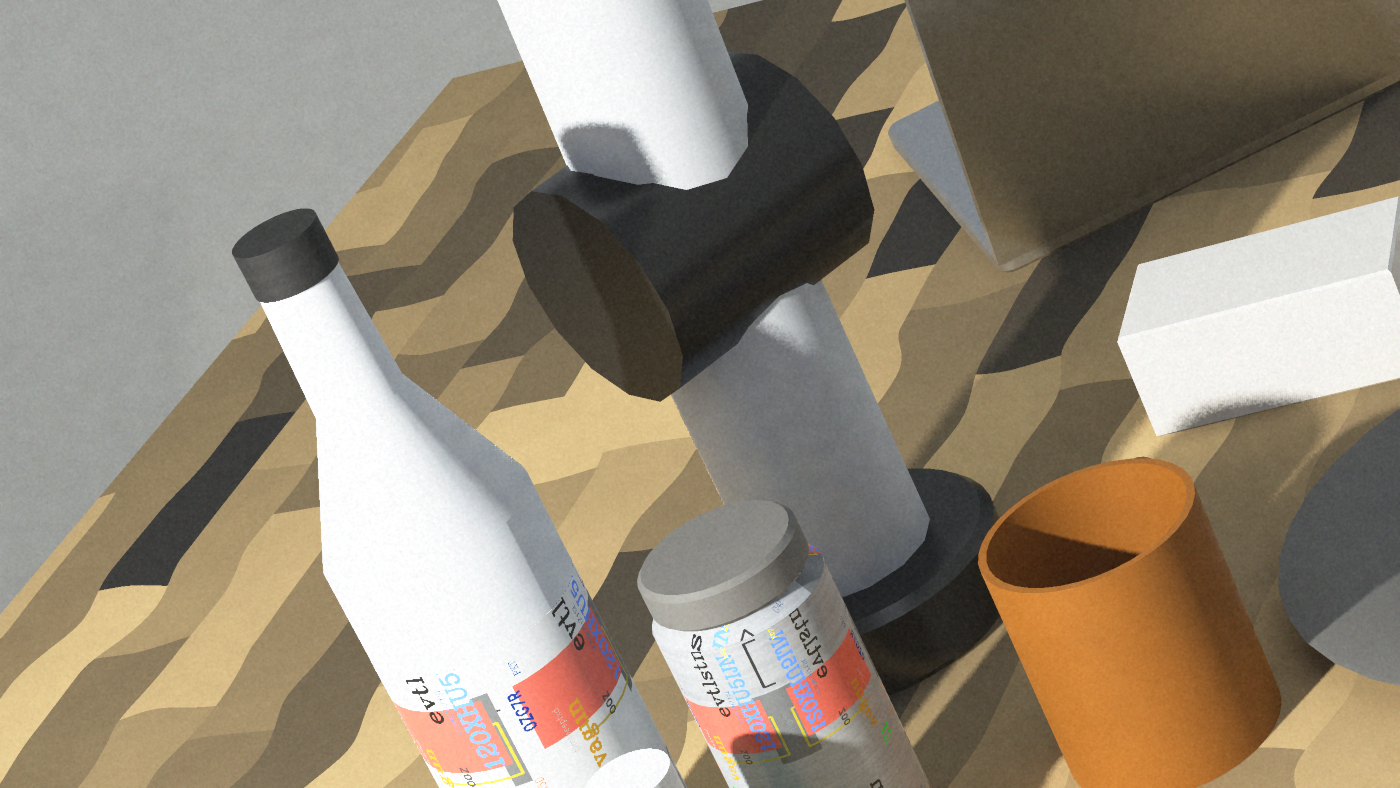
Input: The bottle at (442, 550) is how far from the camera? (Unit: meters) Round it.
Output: 1.2 metres
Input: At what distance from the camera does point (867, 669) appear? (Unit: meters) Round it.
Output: 1.2 metres
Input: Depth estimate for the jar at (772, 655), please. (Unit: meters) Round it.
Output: 1.2 metres
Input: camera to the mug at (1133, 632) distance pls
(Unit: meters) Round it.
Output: 1.2 metres
